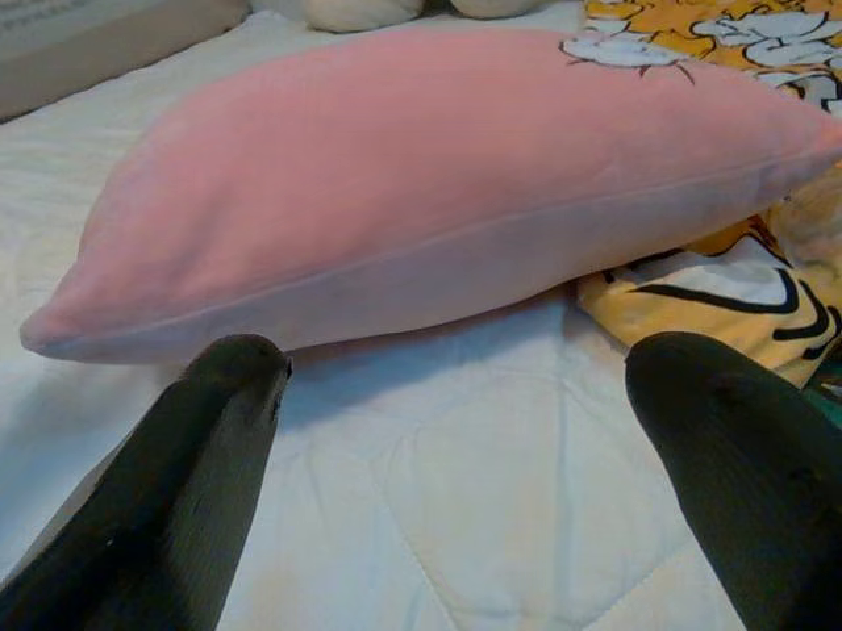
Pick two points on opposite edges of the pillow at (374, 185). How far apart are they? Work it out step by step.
Real size: about 35.8 cm
Opposite edges: (79, 254), (778, 93)
Size in pixels = sqrt((778 - 79)^2 + (254 - 93)^2) = 717 px
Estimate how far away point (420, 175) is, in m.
0.245
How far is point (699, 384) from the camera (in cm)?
8.0
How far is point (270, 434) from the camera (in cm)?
9.4
